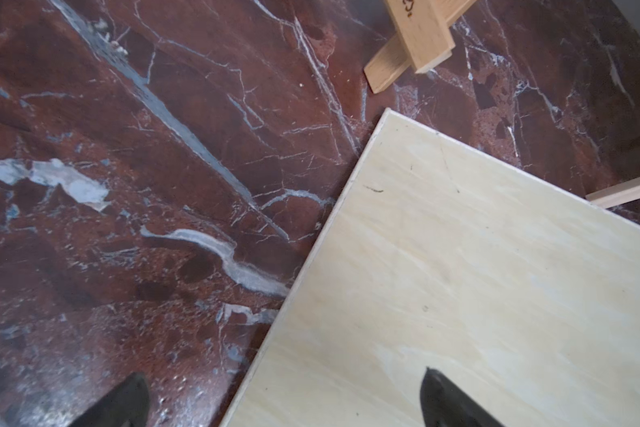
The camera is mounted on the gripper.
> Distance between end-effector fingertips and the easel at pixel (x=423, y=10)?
179 millimeters
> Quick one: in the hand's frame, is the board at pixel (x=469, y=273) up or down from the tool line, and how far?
26 millimeters down
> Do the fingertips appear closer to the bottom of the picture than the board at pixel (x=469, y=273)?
yes
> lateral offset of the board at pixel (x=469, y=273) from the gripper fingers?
134 millimeters right
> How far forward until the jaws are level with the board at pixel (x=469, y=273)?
99 millimeters
